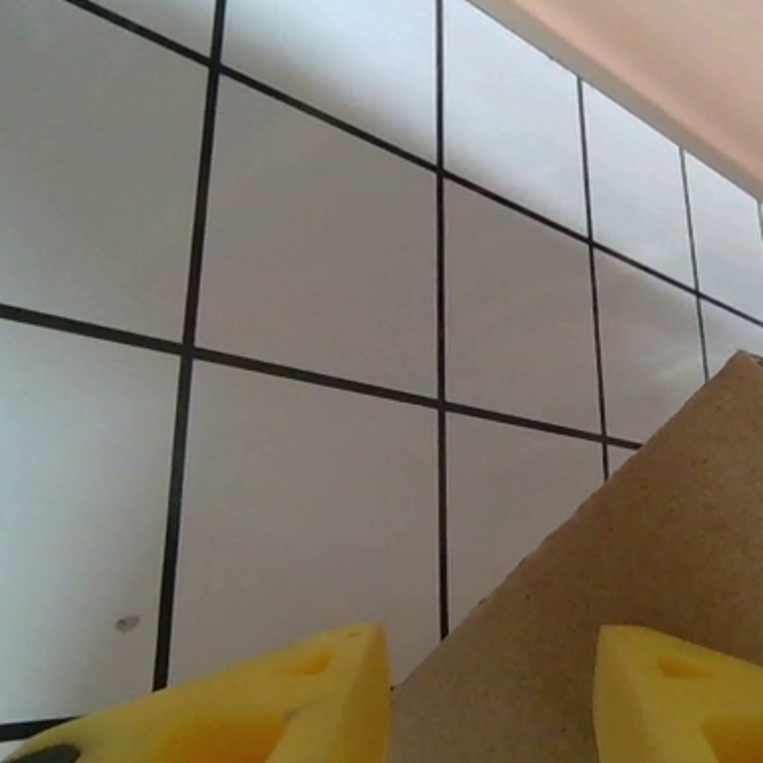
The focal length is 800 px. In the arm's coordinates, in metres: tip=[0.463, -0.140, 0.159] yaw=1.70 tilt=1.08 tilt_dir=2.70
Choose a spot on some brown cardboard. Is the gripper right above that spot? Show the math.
Brown cardboard: at (741, 539)
Where the gripper would land: (58, 671)
Error right in the image ≈ 0.021 m
Error up in the image ≈ 0.014 m
Image right, in the arm's axes = (cos(yaw), sin(yaw)) = (cos(1.70), sin(1.70)) = (-0.129, 0.992)
Image up, in the arm's axes = (-sin(yaw), cos(yaw)) = (-0.992, -0.129)
Move = error right · image right + error up · image up = 0.021 · (-0.129, 0.992) + 0.014 · (-0.992, -0.129) = (-0.017, 0.019) m
Target = tip + move = (0.463, -0.140) + (-0.017, 0.019) = (0.446, -0.121) m
Distance to move = √((-0.017)² + 0.019²) = 0.025 m
Lined up (within 0.02 m)? 0.025 ≥ 0.02, so no
